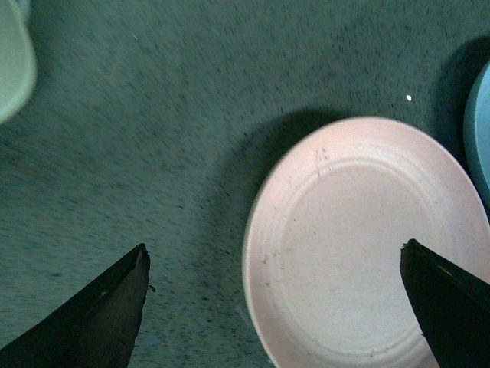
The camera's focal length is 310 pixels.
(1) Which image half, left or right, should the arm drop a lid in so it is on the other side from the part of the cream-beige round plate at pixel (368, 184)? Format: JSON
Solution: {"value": "left"}
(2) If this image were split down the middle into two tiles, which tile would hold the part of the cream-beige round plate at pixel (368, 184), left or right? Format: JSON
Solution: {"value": "right"}
